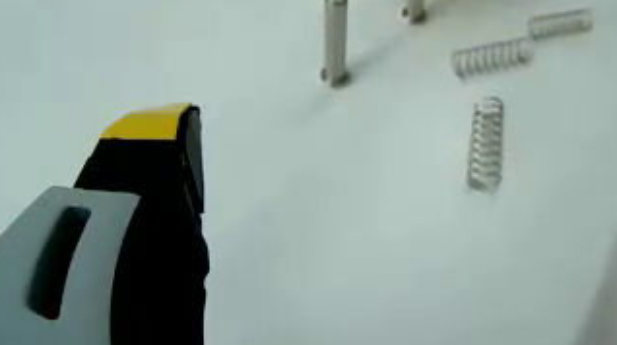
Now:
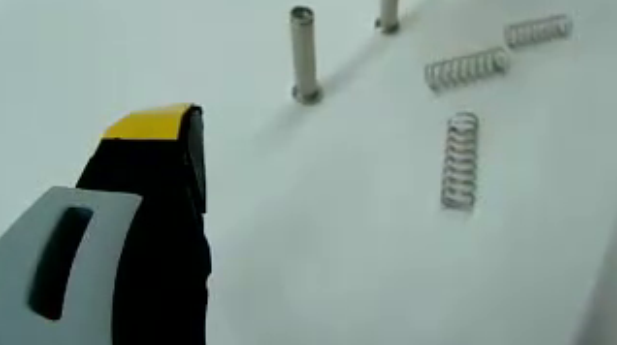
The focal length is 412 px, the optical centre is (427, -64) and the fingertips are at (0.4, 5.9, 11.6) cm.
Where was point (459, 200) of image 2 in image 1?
[484, 181]
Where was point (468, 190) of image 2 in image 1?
[494, 171]
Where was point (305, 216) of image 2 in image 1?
[327, 197]
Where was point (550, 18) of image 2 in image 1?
[572, 12]
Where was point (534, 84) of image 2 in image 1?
[556, 74]
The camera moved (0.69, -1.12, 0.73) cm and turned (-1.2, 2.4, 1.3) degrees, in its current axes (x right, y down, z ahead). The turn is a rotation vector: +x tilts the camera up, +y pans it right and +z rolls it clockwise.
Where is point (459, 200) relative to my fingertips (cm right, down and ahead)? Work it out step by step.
Match in image 1: (484, 181)
Lens distortion: too large to triangulate
Depth by eye ~ 16.4 cm
Right of the camera ~ 1.5 cm
Down from the camera ~ 12.4 cm
From the fingertips = (right, down, depth) - fingertips = (1.5, 12.4, 16.4) - (0.4, 5.9, 11.6) = (1.1, 6.5, 4.8) cm
If I closed now, would that point be between the fingertips? no
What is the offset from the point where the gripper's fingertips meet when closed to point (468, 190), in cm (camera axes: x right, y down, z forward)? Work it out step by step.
Match in image 1: (494, 171)
Lens distortion: too large to triangulate
Depth by eye ~ 16.9 cm
Right of the camera ~ 2.0 cm
Down from the camera ~ 12.2 cm
From the fingertips = (right, down, depth) - fingertips = (2.0, 12.2, 16.9) - (0.4, 5.9, 11.6) = (1.6, 6.3, 5.3) cm
If I closed now, would that point be between the fingertips? no
